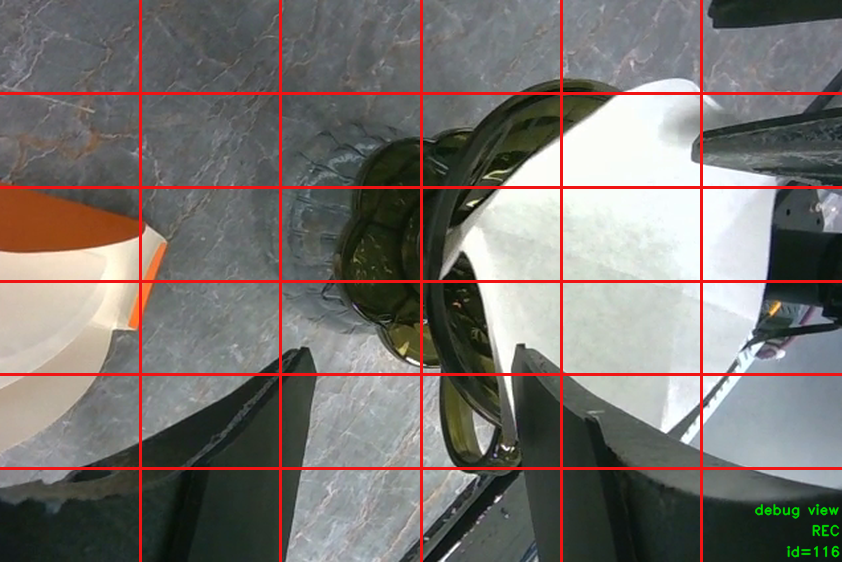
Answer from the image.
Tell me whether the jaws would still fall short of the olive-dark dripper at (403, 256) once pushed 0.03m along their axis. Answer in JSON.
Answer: {"result": true}
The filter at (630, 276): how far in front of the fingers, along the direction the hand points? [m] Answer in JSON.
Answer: {"result_m": 0.024}
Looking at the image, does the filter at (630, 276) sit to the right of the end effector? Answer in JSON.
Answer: {"result": true}
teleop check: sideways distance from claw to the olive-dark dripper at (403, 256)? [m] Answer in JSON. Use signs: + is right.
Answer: {"right_m": -0.003}
